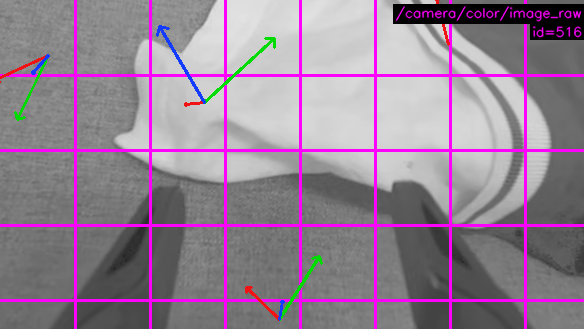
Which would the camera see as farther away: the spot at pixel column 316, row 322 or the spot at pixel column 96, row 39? the spot at pixel column 96, row 39
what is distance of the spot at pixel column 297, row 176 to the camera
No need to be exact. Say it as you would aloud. one hundred ninety-one millimetres
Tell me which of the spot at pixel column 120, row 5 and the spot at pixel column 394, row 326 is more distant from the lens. the spot at pixel column 120, row 5
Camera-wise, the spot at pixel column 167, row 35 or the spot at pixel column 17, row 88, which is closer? the spot at pixel column 17, row 88
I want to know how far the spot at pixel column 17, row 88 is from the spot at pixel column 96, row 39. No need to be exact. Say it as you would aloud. thirty-six millimetres
